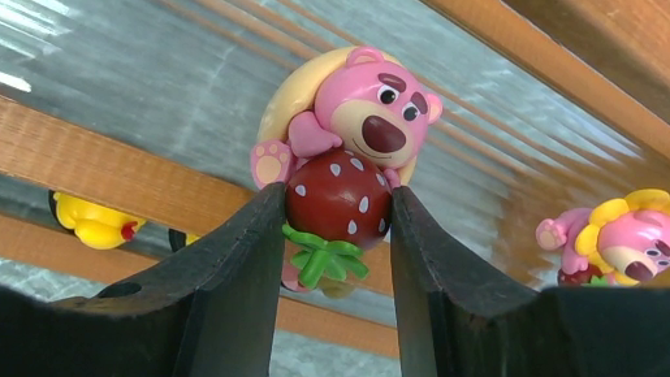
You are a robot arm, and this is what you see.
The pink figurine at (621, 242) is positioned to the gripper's right.
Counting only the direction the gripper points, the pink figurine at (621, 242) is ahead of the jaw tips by 2.3 cm.
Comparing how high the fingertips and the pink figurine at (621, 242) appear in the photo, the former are higher.
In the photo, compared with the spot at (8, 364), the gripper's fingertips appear higher.
